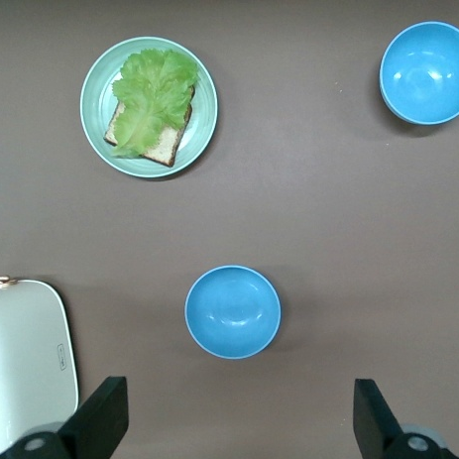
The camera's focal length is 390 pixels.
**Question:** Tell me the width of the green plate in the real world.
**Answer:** roughly 19.7 centimeters

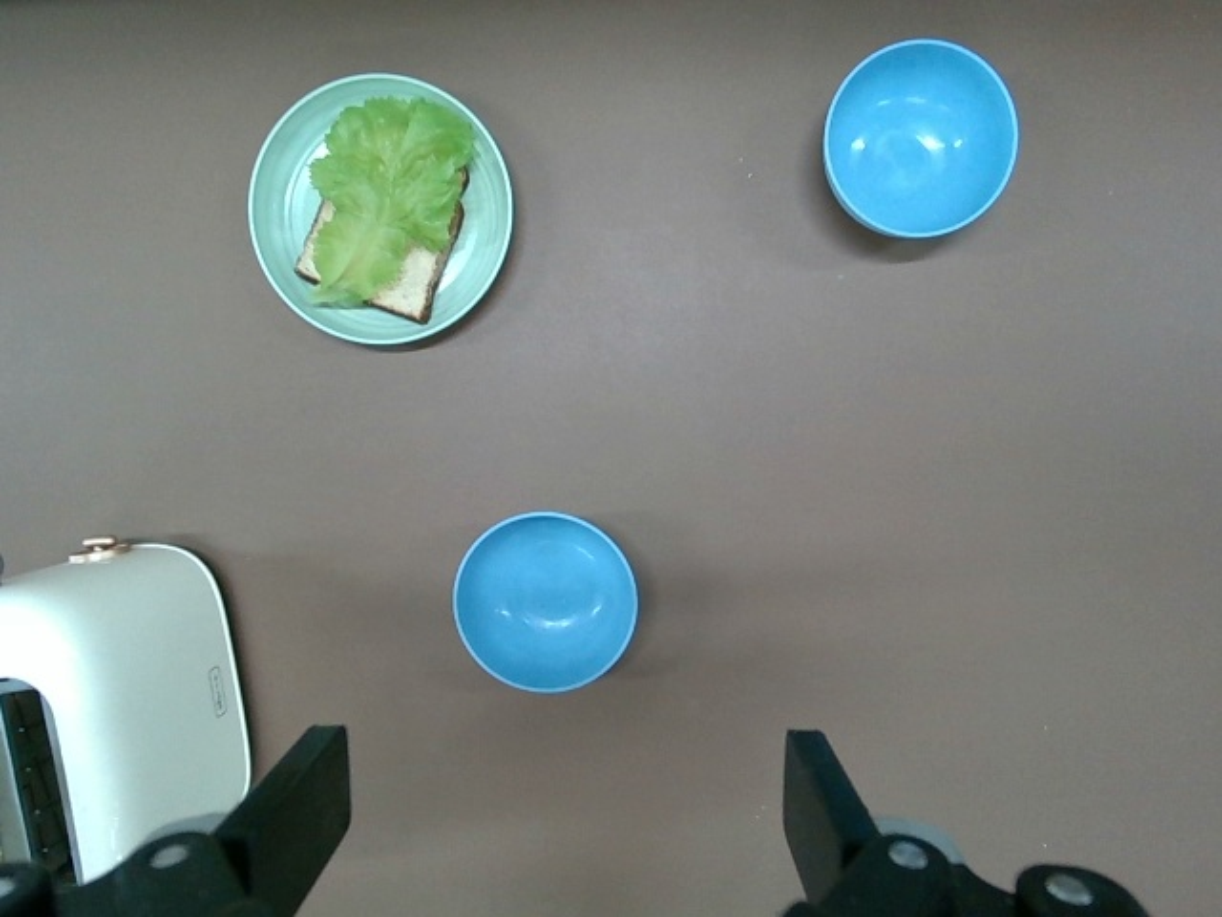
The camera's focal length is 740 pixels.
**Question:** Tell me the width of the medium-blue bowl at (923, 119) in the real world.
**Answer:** roughly 13.2 centimeters

